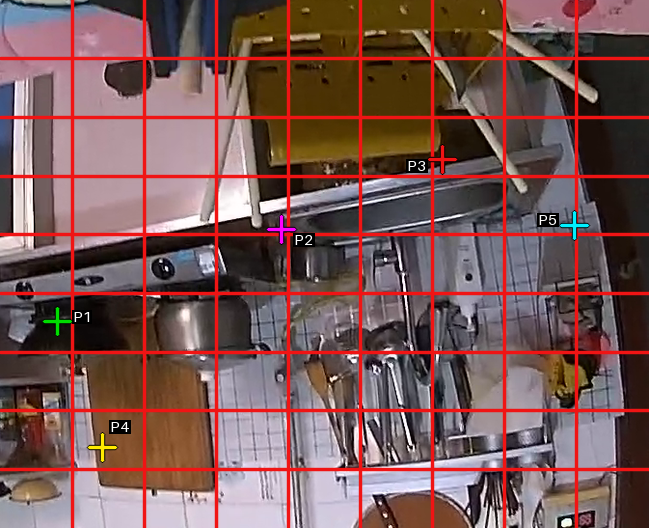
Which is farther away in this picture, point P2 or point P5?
point P5
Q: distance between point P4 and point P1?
60 cm
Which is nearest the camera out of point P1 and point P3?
point P3
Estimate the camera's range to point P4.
184 cm
